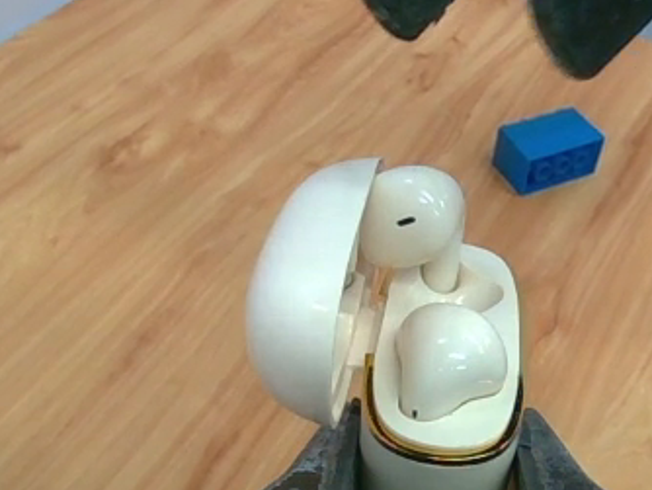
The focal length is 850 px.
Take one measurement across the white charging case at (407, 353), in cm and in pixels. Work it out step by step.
True size ≈ 4.9 cm
Opposite edges: (290, 198), (505, 484)
Size in pixels = √((505 - 290)² + (484 - 198)²) = 358 px
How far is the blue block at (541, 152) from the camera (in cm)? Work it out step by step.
True size ≈ 7.5 cm
Opposite edges: (494, 166), (601, 135)
Size in pixels = √((601 - 494)² + (166 - 135)²) = 111 px
Depth = focal length × true size / size in pixels = 850 × 7.5 / 111 = 57.4 cm
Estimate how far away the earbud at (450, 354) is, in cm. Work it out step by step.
True size ≈ 1.5 cm
Opposite edges: (446, 304), (456, 409)
Size in pixels = √((456 - 446)² + (409 - 304)²) = 105 px
Depth = focal length × true size / size in pixels = 850 × 1.5 / 105 = 12.1 cm
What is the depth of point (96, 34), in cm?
63.6
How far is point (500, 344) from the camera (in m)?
0.116
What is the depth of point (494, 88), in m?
0.654
